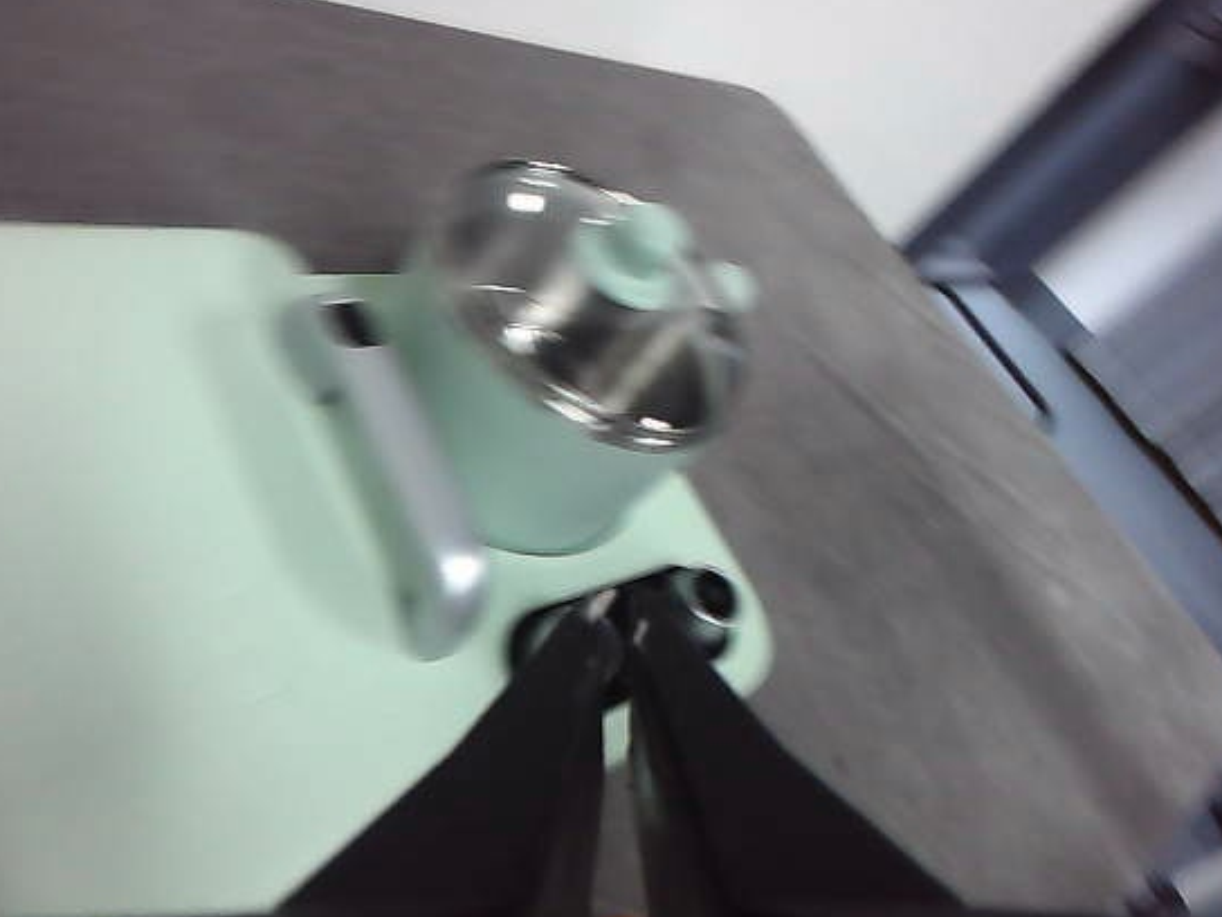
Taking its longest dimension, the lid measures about 0.147m.
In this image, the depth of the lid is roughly 0.420m.
